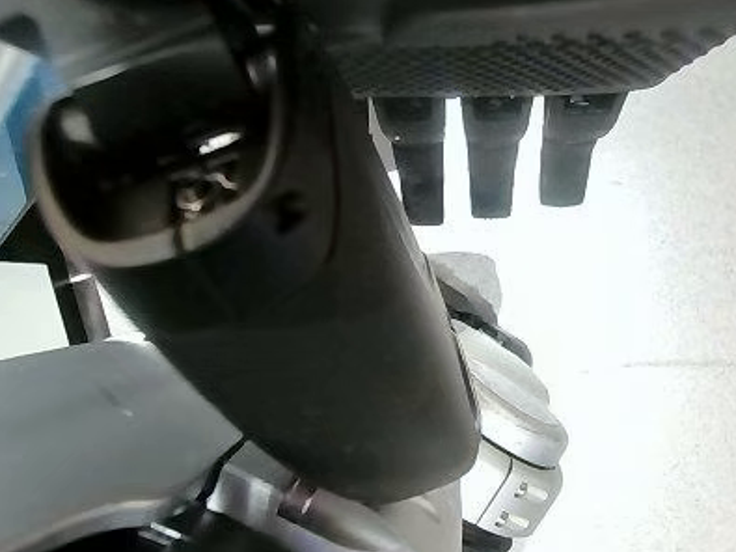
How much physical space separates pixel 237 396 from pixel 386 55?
0.045 meters

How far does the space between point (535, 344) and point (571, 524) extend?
0.207 metres

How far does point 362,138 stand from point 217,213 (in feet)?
0.063

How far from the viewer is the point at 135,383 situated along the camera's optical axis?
0.503ft

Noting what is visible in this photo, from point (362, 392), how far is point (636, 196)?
0.595 meters

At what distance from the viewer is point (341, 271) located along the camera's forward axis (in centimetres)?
6.2

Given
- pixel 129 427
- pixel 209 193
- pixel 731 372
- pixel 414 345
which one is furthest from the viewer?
pixel 731 372

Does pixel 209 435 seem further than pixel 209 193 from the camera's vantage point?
Yes

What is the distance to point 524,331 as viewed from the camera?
2.030 feet

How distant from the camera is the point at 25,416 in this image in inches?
5.19

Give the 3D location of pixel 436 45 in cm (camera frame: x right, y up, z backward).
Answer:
(0.8, 2.5, -6.4)

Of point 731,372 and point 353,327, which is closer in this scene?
point 353,327

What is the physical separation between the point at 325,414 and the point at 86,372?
9.6 cm

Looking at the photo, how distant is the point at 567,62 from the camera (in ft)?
0.220

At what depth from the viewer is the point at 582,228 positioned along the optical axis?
0.603m

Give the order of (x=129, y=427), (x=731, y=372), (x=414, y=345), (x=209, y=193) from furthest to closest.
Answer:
1. (x=731, y=372)
2. (x=129, y=427)
3. (x=414, y=345)
4. (x=209, y=193)

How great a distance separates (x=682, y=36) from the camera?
2.39 inches

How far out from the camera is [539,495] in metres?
0.328

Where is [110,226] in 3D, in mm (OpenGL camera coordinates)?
(-23, 4, -55)

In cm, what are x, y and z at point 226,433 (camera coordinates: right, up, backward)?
(-3.5, -4.0, -14.4)

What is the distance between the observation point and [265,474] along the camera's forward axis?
131 millimetres

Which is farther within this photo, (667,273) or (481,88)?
(667,273)

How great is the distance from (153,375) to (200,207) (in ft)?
0.384
